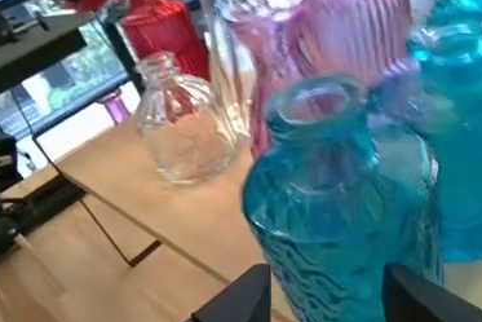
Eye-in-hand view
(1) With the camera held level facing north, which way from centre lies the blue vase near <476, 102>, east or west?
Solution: East.
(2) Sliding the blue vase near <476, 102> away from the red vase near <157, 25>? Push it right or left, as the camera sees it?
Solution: Right.
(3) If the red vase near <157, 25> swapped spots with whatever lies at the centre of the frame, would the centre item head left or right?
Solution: Left.
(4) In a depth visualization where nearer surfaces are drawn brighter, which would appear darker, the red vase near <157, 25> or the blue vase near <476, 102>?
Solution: The red vase.
